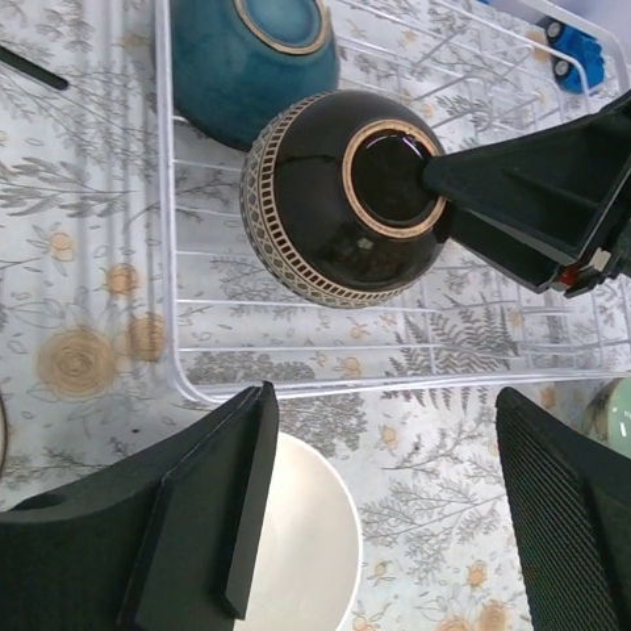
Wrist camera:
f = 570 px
[INFO] sideways move to the teal bowl seen at <254, 46>: Left 3.0 inches
[INFO] sideways offset of the white bowl seen at <308, 558> from fingertips: Left 1.6 inches
[INFO] the rack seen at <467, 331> horizontal side vs hand: Right
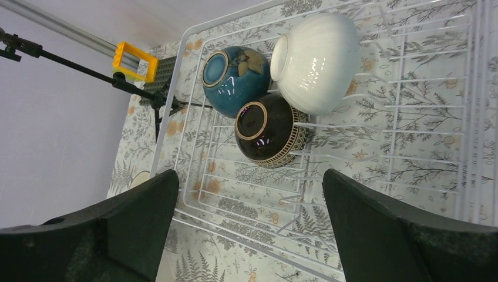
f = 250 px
[INFO] sideways move to the teal-blue bowl seen at <235, 70>: Left 0.9 inches
[INFO] sideways offset of the white bowl seen at <315, 57> from fingertips: Right 2.6 inches
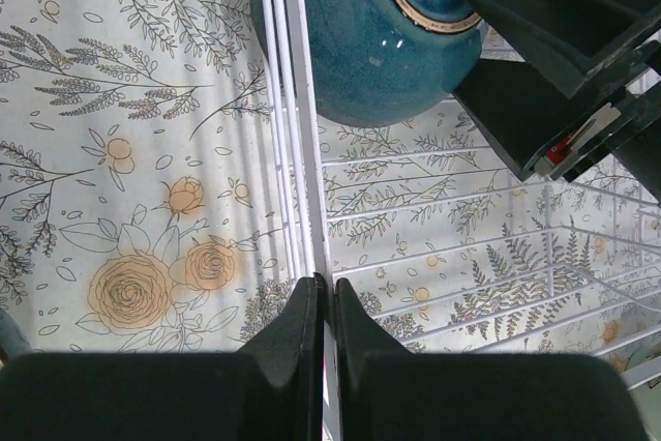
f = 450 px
[INFO] sideways move to the rack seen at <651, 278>: Right 11.6 inches
[INFO] sideways offset of the teal bowl seen at <395, 27> from fingertips: Right 1.0 inches
